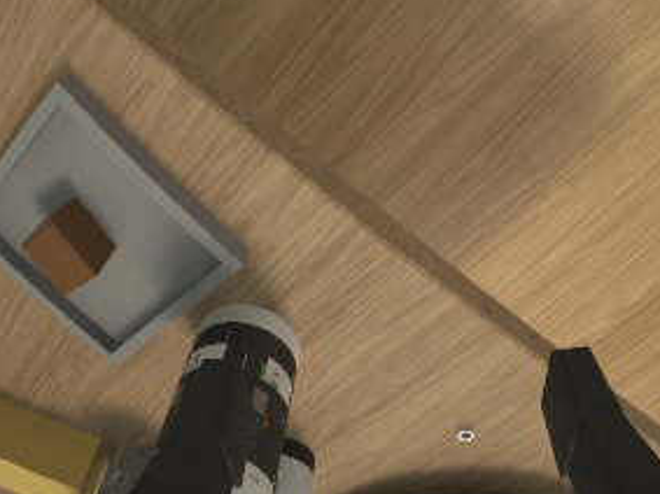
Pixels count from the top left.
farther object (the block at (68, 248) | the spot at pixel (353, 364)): spot at pixel (353, 364)
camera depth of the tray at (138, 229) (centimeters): 29.9
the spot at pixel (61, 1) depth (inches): 9.5
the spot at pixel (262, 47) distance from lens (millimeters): 929
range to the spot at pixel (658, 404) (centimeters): 130.0
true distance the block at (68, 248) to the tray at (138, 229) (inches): 1.5
